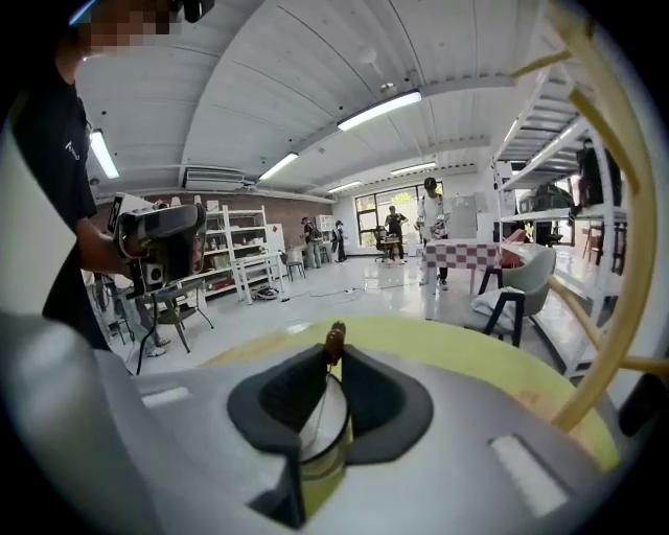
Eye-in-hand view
**How far away from the viewer does the surface at column 229, row 281 sit?**
3.38 m

**Please tell me the depth of the surface at column 410, row 133 as seen from the camera.**
2.47 m

**Please report the distance between the lens and the surface at column 386, row 153.**
3.37 m

**Please report the distance between the lens and the surface at column 256, row 298.**
2.89 m

**Say the depth of the surface at column 294, row 253.**
4.99 m

